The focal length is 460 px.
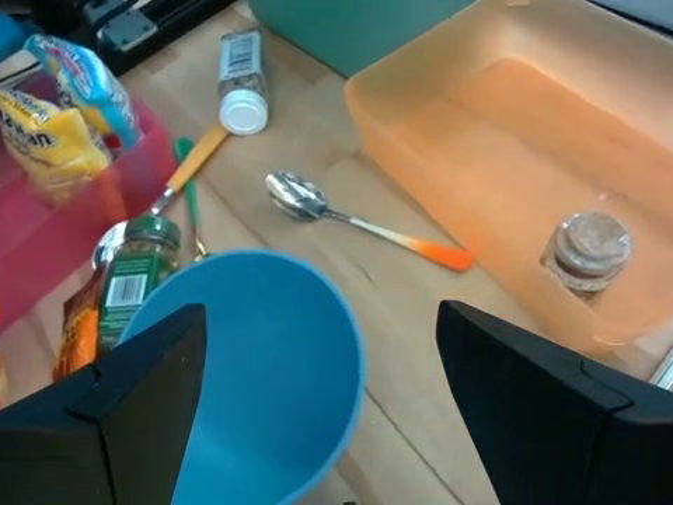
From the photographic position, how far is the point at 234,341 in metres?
0.309

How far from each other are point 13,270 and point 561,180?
1.403 feet

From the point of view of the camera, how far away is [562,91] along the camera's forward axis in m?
0.403

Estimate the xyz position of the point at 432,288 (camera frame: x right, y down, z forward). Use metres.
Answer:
(0.067, 0.025, 0.333)

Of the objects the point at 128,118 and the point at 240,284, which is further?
the point at 128,118

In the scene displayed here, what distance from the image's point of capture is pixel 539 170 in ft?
1.208

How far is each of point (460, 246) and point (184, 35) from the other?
42.5cm

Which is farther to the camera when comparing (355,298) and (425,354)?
(355,298)

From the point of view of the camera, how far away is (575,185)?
357 millimetres

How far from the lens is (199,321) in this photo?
3.76 inches

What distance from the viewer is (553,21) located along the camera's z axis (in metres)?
0.393

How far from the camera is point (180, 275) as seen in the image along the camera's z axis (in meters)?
0.281

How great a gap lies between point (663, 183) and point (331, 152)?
248mm

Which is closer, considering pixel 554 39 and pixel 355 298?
pixel 355 298

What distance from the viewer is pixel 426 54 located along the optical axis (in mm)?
379

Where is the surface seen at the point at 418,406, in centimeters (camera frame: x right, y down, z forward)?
(5.1, 9.6, 29.4)

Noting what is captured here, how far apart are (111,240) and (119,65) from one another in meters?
0.276
